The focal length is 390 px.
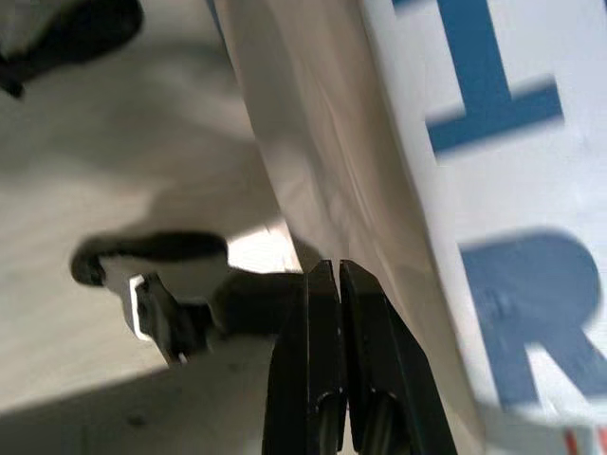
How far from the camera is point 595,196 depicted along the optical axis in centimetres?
10.0

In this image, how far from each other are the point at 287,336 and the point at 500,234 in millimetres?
73

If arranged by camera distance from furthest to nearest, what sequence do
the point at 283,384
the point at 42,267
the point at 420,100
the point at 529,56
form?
the point at 42,267, the point at 420,100, the point at 529,56, the point at 283,384

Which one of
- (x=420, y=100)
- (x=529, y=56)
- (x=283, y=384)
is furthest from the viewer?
(x=420, y=100)

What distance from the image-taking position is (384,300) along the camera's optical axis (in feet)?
0.27

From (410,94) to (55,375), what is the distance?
63.1cm

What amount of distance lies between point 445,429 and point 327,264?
0.05 meters

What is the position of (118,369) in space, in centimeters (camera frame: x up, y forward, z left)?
(-20.6, 55.3, 26.1)

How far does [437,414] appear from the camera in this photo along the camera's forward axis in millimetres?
64

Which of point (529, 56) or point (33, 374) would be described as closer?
point (529, 56)

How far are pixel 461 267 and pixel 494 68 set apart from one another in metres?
0.06

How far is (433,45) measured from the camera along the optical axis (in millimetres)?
99

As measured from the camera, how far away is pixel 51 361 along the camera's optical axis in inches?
21.41

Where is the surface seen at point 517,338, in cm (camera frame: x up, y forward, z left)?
(-3.4, 11.6, -6.6)

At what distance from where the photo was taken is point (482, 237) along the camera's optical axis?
0.369ft

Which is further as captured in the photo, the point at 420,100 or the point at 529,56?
the point at 420,100

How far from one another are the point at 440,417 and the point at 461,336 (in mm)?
63

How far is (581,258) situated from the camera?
104mm

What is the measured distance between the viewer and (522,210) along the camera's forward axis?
107 millimetres

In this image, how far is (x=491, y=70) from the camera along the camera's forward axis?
9.3cm

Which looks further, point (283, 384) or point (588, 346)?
point (588, 346)

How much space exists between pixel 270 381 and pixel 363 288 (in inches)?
1.17

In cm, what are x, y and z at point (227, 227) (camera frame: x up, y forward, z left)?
(-0.4, 55.3, 10.5)
